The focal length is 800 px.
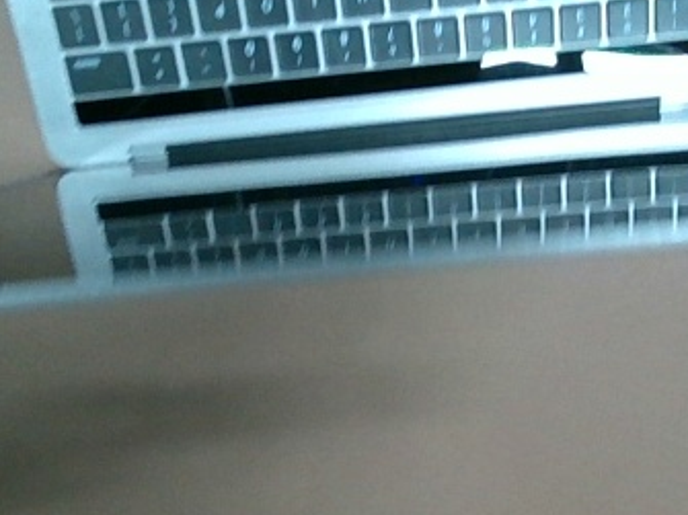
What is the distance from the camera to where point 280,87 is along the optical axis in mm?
330

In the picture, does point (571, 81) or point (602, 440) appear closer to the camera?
point (571, 81)

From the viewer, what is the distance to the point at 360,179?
0.327 metres

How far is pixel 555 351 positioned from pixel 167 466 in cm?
19.6

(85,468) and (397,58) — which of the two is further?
(85,468)

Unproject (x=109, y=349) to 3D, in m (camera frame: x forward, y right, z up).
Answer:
(0.375, -0.107, -0.043)

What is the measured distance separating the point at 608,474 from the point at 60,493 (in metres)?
0.273

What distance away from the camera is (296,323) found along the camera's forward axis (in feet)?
1.197

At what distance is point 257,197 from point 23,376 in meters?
0.150

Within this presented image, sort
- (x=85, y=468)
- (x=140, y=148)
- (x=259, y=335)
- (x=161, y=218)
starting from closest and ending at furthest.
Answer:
(x=161, y=218) < (x=140, y=148) < (x=259, y=335) < (x=85, y=468)

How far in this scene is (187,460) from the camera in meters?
0.391

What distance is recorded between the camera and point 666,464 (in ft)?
1.227

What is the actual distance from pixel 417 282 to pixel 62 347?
166 millimetres

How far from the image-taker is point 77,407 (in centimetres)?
38.5

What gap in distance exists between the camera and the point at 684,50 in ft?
1.030

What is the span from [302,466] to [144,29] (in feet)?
0.687

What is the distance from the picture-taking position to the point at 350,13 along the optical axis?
31.9 centimetres

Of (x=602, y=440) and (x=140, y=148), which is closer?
(x=140, y=148)

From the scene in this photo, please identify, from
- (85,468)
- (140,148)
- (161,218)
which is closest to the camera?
(161,218)

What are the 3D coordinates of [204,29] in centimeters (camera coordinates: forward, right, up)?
(32.5, -5.4, 8.9)

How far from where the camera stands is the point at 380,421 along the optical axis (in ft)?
1.237

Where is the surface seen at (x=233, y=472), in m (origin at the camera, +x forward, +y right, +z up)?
(0.391, -0.054, -0.106)

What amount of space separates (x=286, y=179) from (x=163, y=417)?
0.445 feet
